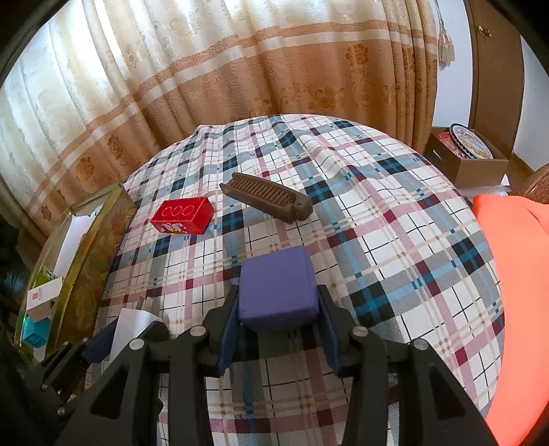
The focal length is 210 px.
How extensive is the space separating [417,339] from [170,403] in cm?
9.2

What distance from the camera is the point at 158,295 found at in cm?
15.8

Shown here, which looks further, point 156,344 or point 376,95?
point 376,95

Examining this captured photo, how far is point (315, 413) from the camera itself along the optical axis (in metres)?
0.079

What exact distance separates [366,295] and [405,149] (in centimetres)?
16.8

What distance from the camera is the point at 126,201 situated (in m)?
0.240

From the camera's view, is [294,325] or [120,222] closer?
[294,325]

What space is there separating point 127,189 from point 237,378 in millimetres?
361

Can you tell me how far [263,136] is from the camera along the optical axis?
0.909 feet

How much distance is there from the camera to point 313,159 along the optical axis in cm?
21.1

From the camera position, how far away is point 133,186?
305 millimetres

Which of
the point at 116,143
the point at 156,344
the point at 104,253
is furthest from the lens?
the point at 116,143

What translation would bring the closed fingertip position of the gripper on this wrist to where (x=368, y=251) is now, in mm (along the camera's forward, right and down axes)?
(1, 60, -26)

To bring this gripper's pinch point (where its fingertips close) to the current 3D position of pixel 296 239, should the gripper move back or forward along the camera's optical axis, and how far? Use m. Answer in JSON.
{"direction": "forward", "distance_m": 0.028}

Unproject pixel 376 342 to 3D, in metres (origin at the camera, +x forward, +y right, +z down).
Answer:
(0.067, 0.039, 0.041)

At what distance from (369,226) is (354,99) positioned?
0.628 meters

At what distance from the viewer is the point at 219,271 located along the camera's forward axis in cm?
15.8

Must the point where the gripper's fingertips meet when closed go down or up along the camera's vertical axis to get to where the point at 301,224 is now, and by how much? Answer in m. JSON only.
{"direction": "up", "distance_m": 0.046}

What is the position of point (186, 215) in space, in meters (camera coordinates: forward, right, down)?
(0.181, -0.083, -0.019)

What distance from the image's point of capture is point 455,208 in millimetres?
122

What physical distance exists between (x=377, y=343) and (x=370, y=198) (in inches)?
4.70

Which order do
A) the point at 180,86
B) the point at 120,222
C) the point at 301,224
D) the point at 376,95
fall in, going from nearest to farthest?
the point at 301,224 < the point at 120,222 < the point at 180,86 < the point at 376,95

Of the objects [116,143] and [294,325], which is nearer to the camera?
[294,325]

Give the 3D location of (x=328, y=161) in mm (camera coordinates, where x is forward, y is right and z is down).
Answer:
(194, 51, -73)

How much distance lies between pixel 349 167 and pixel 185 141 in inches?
13.05

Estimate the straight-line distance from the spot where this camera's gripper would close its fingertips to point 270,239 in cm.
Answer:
4.9

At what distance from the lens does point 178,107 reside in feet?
1.412
